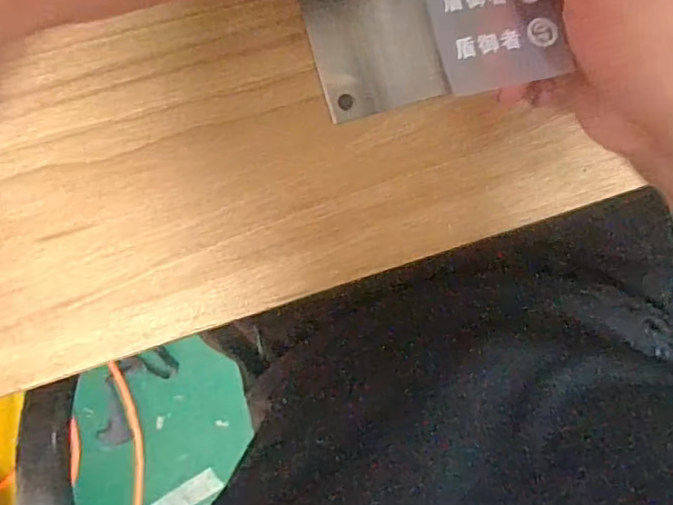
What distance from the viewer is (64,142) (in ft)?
0.83

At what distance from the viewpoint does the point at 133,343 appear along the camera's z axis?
0.878 ft

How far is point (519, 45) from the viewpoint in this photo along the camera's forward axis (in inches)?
6.93

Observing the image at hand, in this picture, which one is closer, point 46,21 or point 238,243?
point 46,21

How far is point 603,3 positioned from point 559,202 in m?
0.11

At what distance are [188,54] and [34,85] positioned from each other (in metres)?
0.06

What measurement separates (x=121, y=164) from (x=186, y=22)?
0.218 ft

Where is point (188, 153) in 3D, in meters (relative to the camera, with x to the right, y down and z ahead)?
(-0.062, -0.044, 0.253)

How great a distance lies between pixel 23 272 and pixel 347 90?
15.5 cm

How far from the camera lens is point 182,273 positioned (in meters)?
0.26

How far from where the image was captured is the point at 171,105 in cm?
25.1

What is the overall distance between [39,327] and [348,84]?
6.52 inches

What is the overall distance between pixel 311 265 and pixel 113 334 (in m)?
0.09

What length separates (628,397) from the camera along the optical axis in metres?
0.29

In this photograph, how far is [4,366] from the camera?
271 millimetres

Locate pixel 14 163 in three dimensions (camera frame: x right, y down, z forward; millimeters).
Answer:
(-130, -39, 255)

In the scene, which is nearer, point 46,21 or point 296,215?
point 46,21

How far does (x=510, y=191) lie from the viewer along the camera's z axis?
0.25 meters

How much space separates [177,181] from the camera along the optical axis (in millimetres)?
254

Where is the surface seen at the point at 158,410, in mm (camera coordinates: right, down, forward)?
(-296, 263, 1088)

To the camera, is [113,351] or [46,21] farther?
[113,351]
